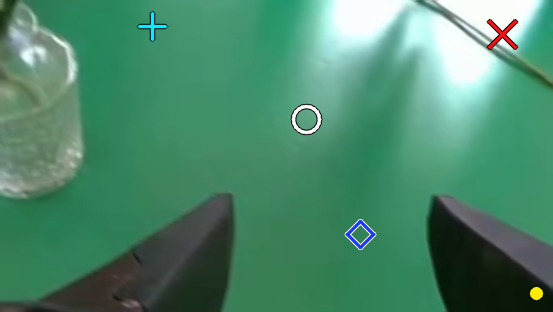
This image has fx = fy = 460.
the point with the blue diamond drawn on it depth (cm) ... 29.1
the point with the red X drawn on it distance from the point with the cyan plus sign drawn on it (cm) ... 33.7
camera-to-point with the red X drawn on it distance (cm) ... 45.5
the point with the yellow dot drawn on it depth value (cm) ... 6.5
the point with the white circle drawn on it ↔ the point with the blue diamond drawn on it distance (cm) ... 9.6
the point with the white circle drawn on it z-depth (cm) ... 34.2
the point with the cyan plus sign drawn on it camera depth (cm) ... 37.6
